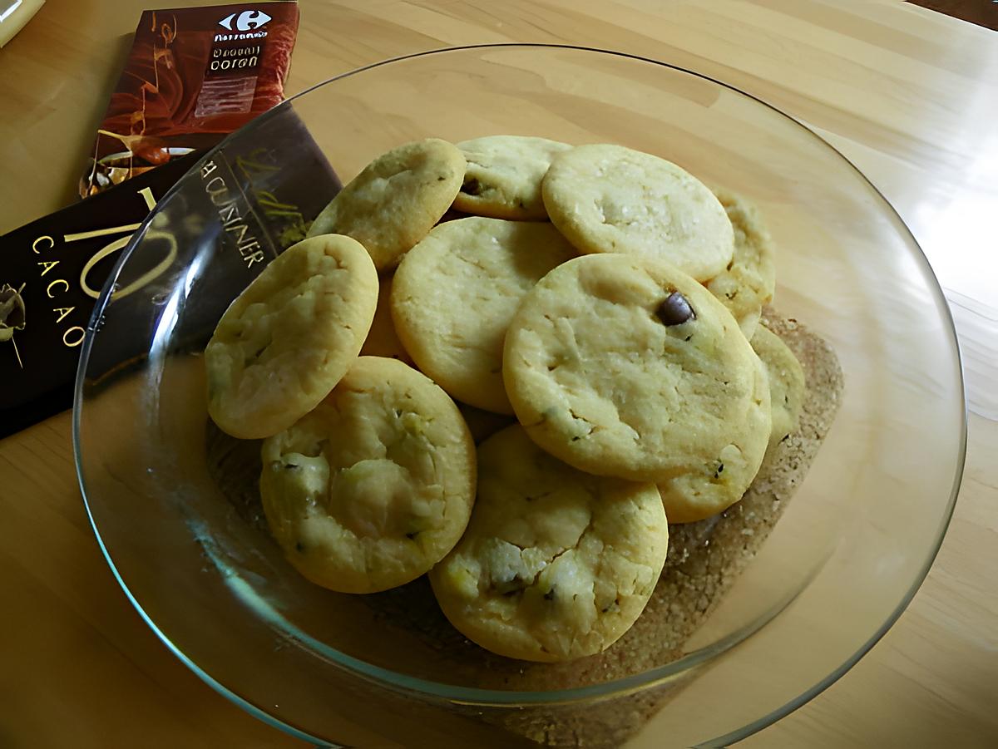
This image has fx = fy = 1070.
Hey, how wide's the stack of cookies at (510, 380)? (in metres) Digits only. 0.167
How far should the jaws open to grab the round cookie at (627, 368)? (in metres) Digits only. 0.075
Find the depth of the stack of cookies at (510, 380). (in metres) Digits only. 0.312
